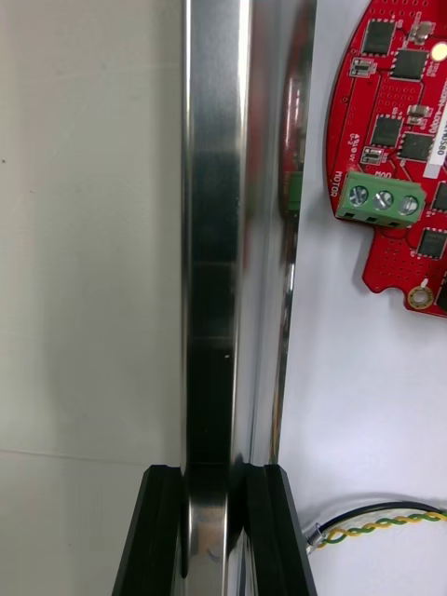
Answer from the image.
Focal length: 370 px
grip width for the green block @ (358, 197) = 0.011 metres
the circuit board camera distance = 0.082 metres
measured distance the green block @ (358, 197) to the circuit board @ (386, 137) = 0.015 metres
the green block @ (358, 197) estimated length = 0.018 metres
